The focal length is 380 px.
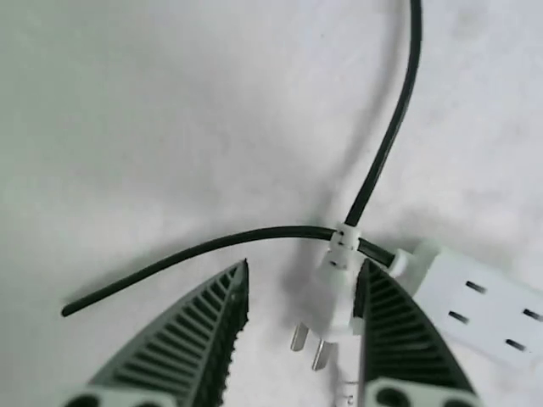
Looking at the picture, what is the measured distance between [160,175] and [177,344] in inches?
2.68

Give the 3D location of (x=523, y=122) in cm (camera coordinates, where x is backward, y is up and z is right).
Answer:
(-13.9, 3.0, 9.1)

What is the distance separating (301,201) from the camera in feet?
0.47

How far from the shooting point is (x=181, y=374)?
0.273 feet

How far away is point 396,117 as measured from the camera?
0.14 m

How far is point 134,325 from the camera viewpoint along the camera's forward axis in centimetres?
15.0

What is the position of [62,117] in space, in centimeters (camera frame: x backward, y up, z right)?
(-13.4, 3.1, -7.3)

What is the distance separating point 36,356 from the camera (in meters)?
0.15

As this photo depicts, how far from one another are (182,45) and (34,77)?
2.04 inches

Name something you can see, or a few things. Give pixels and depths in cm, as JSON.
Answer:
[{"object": "two-prong plug", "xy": [337, 292], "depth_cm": 13.7}]

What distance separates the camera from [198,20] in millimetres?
129

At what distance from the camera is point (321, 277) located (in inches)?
5.64

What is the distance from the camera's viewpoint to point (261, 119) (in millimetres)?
136

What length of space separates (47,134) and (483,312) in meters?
0.16

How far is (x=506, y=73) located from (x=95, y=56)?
0.14 meters
